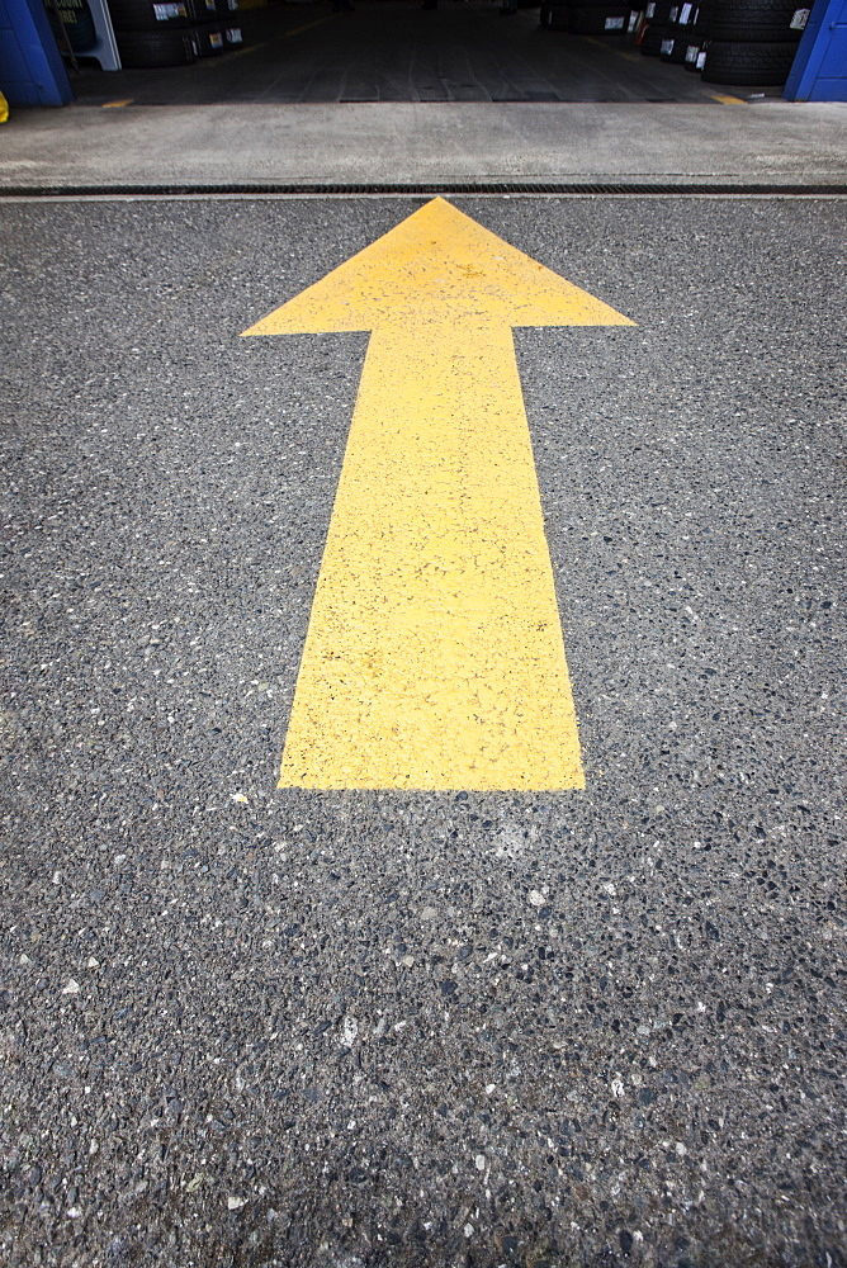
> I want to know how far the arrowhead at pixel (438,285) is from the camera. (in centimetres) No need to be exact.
295 centimetres
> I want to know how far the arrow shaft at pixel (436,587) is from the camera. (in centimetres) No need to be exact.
182 centimetres
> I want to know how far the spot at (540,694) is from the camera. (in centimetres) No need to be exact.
164 centimetres
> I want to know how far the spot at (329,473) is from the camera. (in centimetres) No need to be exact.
211 centimetres
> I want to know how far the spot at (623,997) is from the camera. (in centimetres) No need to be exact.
133 centimetres
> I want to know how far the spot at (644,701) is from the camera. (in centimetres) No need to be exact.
164 centimetres
